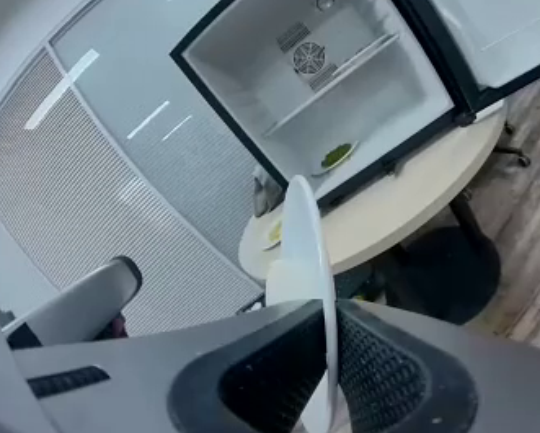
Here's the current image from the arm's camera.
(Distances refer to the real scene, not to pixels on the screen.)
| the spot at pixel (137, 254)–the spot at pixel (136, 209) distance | 30 cm |
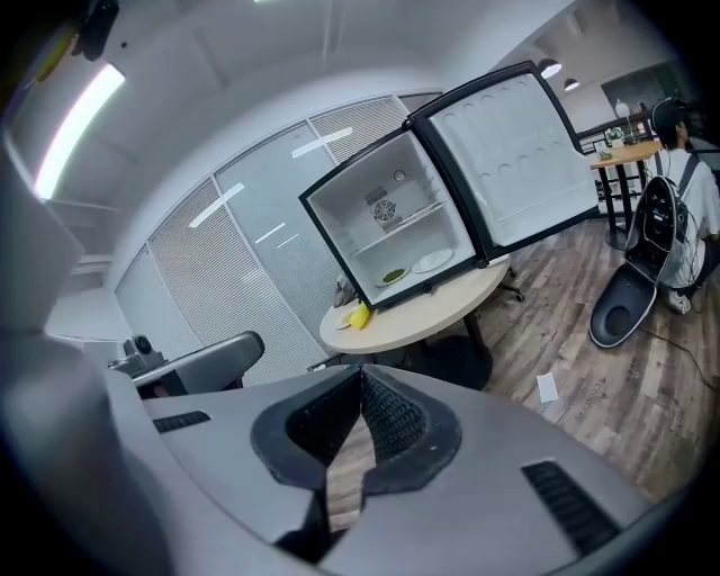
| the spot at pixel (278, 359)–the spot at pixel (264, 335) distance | 29 cm |
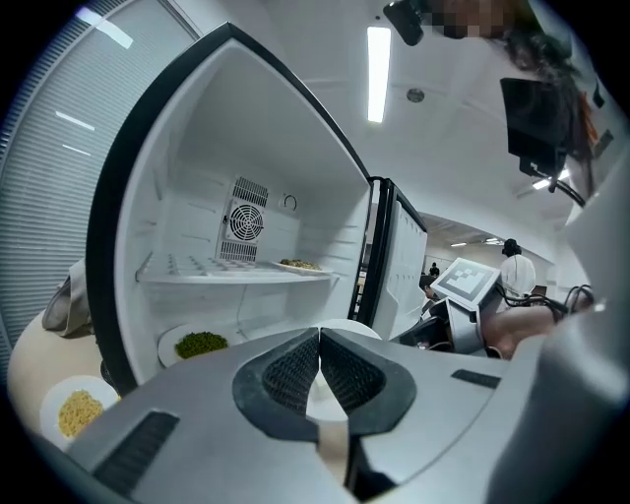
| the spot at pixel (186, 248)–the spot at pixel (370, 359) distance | 32 cm |
